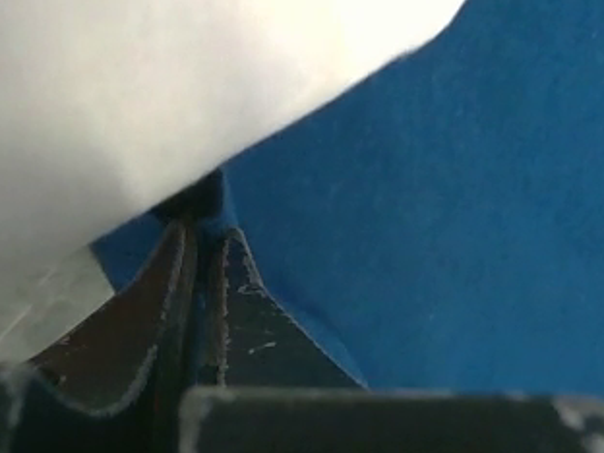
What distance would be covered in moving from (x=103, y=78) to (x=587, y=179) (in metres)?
0.222

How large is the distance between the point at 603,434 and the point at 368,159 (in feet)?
0.607

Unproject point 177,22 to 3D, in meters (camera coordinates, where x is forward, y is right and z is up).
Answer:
(0.081, -0.014, 0.022)

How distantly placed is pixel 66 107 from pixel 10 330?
0.358 ft

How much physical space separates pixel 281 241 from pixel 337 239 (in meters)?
0.019

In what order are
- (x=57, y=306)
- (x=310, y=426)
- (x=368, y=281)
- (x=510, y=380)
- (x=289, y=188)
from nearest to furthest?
(x=310, y=426) → (x=57, y=306) → (x=289, y=188) → (x=368, y=281) → (x=510, y=380)

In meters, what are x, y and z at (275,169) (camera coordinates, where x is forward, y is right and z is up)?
(0.202, -0.007, 0.015)

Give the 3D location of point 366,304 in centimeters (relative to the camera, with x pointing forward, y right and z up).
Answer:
(23.8, 1.9, -2.3)

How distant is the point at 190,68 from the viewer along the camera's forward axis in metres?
0.085

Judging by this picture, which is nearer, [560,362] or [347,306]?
[347,306]

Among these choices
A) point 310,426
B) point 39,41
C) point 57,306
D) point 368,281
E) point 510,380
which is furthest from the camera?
point 510,380

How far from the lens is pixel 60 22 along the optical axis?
0.077 meters

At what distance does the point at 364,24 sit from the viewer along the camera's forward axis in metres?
0.095

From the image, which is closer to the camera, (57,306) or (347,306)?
(57,306)

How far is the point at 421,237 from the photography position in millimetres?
237

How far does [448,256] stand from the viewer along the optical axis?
0.246 m

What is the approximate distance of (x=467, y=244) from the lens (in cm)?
24.8

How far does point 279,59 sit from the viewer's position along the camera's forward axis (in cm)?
9.0

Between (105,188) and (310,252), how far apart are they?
131 mm

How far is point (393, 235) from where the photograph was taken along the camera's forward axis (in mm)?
232

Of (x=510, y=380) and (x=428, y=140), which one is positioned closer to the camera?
(x=428, y=140)

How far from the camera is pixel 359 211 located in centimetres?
22.2
